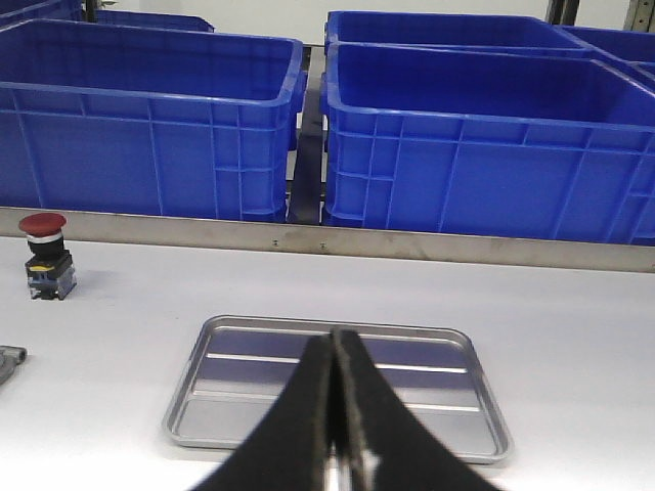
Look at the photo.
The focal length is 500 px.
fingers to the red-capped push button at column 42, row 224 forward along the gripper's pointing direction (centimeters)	33.3
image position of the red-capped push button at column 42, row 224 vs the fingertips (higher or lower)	higher
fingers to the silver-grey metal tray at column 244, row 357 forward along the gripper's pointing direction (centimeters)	25.7
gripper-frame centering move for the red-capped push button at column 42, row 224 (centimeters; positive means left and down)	+26.0, +8.2
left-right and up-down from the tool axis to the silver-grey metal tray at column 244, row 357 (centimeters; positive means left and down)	+7.1, +17.2
